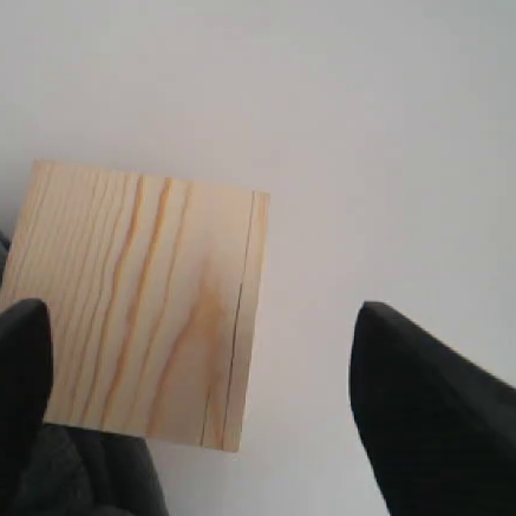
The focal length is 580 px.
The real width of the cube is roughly 3 inches.
